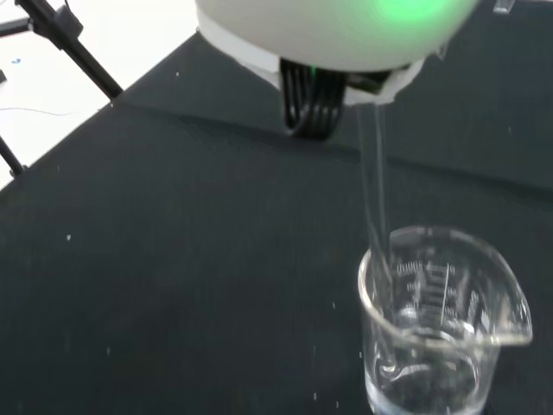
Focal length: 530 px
- Does the rod at (375, 199) sit beyond the 600 millimeters mark from the camera? (Y/N)
- N
- Figure out whether the surface at (530, 244) or the surface at (168, 162) is nearer the camera. Use a full sentence.
- Comparing how far the surface at (168, 162) and the surface at (530, 244) are from the camera, the nearer is the surface at (530, 244).
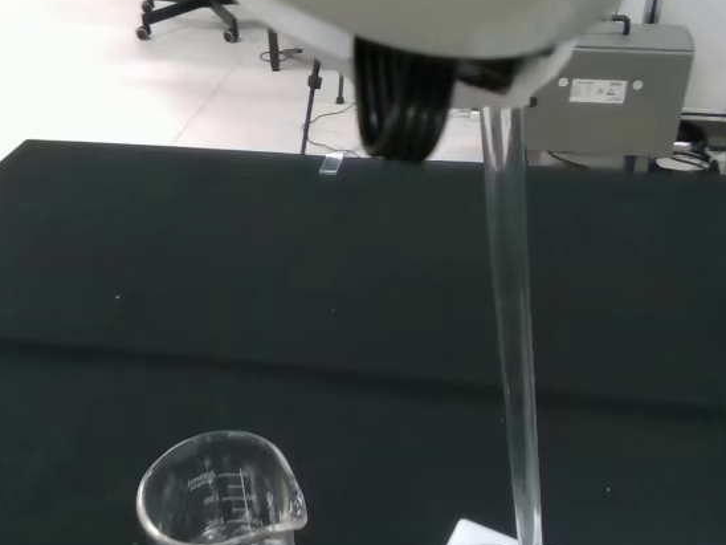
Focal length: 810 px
- Does the surface at (92, 447) sit beyond the 290 millimeters mark from the camera? (Y/N)
- Y
- Figure out whether the surface at (645, 92) or the surface at (248, 245) is nearer the camera. Use a full sentence.
- Comparing how far the surface at (248, 245) and the surface at (645, 92) are from the camera, the nearer is the surface at (248, 245).
